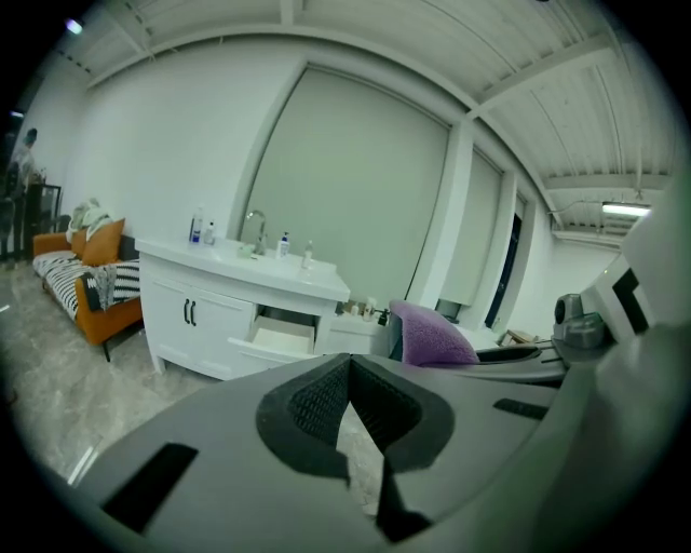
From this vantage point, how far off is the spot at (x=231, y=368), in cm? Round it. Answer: Estimated at 63 cm.
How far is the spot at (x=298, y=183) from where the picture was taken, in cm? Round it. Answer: Estimated at 109 cm.
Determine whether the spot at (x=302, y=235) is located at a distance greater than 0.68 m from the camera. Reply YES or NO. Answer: YES.
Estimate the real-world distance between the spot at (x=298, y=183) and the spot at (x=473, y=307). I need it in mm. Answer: Approximately 2309 mm.
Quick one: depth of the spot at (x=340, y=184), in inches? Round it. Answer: Roughly 46 in from the viewpoint.
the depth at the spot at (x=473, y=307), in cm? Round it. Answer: Its depth is about 173 cm.
